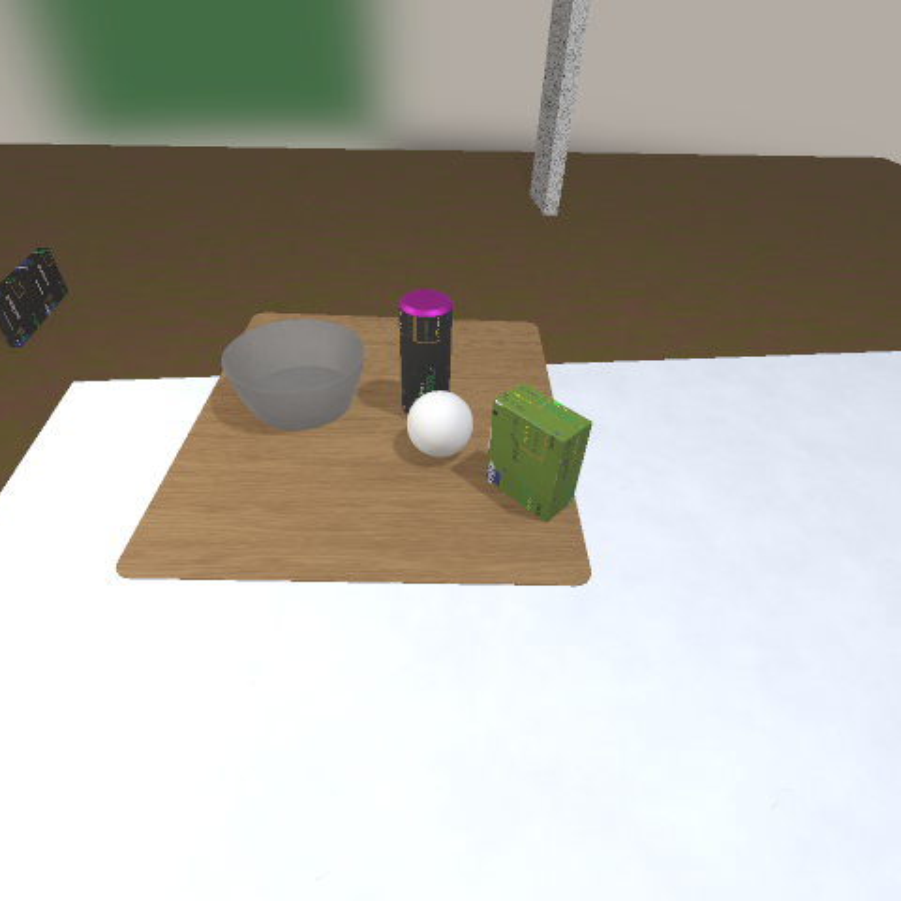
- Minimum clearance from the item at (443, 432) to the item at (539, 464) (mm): 31 millimetres
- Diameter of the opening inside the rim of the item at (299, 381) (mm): 146 millimetres
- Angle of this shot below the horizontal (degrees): 42°
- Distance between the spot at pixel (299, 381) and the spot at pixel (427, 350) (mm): 184 millimetres
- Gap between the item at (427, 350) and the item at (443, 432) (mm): 11 millimetres
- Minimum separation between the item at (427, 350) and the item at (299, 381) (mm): 40 millimetres
